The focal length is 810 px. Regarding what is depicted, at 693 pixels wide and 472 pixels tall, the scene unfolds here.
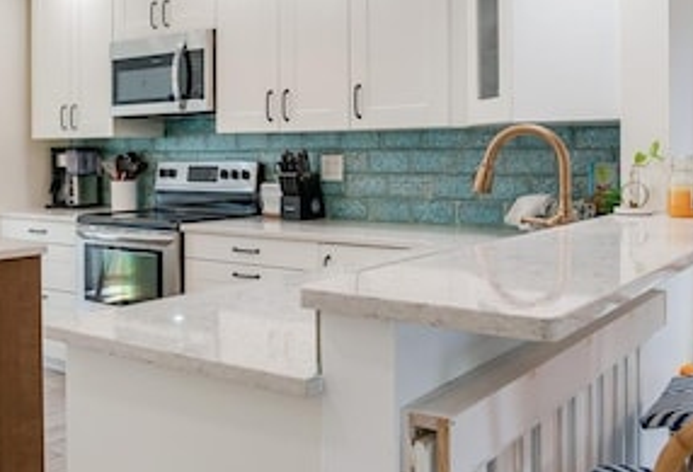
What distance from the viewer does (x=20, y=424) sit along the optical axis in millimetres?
2793

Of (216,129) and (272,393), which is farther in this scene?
(216,129)

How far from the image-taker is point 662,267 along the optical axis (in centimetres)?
129

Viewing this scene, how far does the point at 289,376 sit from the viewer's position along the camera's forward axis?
45.0 inches

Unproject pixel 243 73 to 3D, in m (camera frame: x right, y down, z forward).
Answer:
(-0.50, -0.79, 3.84)

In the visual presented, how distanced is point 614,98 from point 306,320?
1.68 meters

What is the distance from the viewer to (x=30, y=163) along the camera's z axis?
16.3ft

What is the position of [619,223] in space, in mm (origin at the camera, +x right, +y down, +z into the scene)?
(684, -36, 2119)

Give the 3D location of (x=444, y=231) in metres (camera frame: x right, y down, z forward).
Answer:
(0.41, -0.03, 3.47)

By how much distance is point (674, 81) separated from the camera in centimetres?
266

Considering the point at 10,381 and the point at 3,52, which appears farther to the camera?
the point at 3,52

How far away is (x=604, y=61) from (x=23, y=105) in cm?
362

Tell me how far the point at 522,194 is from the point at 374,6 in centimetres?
101

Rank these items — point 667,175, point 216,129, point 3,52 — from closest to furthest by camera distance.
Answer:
point 667,175, point 216,129, point 3,52

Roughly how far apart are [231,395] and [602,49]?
1979mm

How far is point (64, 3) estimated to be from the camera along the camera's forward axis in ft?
15.1

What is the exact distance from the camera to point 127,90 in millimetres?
4291

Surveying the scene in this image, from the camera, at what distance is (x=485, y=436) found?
119 cm

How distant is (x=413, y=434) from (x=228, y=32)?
310cm

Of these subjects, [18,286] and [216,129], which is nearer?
[18,286]

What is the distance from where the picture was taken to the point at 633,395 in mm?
2270

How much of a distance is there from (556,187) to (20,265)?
6.88ft

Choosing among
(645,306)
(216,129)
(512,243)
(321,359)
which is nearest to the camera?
(321,359)
